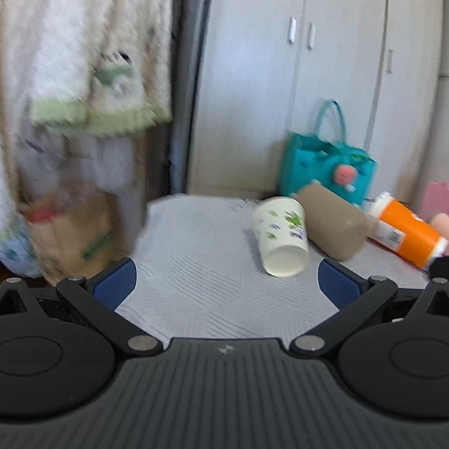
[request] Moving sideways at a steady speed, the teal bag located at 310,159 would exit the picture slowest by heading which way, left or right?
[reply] Left
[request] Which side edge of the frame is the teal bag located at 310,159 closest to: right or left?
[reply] Right
